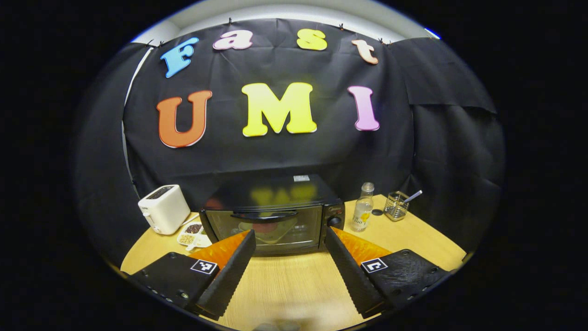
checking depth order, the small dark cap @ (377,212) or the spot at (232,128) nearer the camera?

the small dark cap @ (377,212)

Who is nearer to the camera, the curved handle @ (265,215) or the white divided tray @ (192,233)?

the curved handle

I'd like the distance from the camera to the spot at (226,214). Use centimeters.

approximately 26.1 cm

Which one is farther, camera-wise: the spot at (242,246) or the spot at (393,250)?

the spot at (393,250)

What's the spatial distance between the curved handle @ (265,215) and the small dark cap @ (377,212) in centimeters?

approximately 44.0 cm

